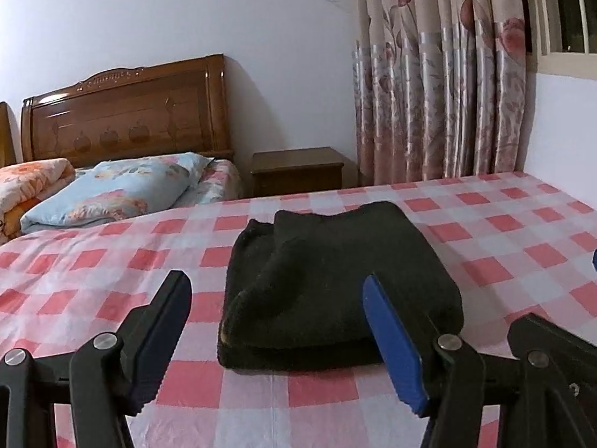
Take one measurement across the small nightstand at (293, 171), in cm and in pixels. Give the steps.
Physical size ~ 45.2 cm
Edge pixels: (252, 175), (341, 167)
Size in the image = sqrt((341 - 252)**2 + (175 - 167)**2) = 89 px
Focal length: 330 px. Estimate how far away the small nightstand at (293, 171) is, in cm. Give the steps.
Depth = focal length * physical size / size in the image = 330 * 45.2 / 89 = 167.6 cm
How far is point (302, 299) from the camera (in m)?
0.246
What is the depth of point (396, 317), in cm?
8.3
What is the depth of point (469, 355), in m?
0.064
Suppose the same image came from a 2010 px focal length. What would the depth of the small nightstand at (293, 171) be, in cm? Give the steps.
Depth = focal length * physical size / size in the image = 2010 * 45.2 / 89 = 1020.8 cm
